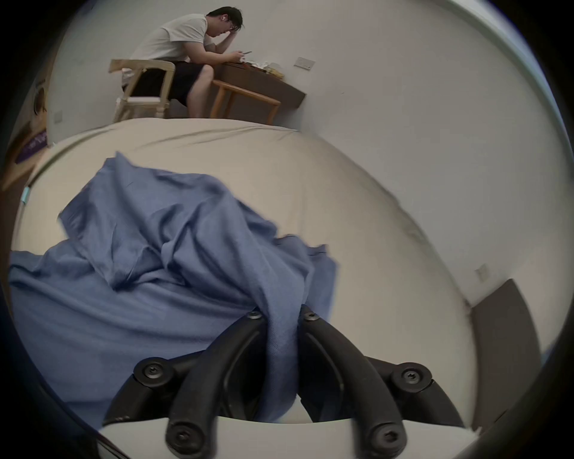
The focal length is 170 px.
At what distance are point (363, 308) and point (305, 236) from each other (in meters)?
0.175

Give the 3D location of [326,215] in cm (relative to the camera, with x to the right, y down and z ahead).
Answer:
(9.7, -3.7, 41.4)

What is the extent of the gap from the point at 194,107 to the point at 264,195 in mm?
856

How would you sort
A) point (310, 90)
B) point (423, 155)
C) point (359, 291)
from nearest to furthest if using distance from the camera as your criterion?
point (359, 291) < point (423, 155) < point (310, 90)

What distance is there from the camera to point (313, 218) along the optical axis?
1.236 ft

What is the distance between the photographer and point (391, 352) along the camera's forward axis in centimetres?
23.5

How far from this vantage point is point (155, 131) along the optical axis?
303 mm

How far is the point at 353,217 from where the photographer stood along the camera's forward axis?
1.623ft

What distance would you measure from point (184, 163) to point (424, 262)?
3.376 ft

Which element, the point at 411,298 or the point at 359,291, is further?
the point at 411,298

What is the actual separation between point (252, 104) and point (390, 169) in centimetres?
102.3

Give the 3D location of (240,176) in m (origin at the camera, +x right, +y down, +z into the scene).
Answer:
(-0.100, -0.114, 0.343)

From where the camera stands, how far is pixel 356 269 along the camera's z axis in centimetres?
33.8

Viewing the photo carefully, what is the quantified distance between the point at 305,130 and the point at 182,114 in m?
1.002

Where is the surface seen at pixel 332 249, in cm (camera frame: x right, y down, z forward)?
(9.3, 4.0, 34.0)

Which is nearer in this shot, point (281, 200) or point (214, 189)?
point (214, 189)

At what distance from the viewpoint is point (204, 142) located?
368 mm

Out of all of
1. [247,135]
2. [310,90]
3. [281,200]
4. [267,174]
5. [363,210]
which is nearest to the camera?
[281,200]

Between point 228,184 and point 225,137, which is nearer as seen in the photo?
point 228,184

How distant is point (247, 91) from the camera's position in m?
0.668

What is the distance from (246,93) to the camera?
0.672 meters

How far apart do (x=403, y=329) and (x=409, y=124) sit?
114.3 cm

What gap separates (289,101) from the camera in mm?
1014
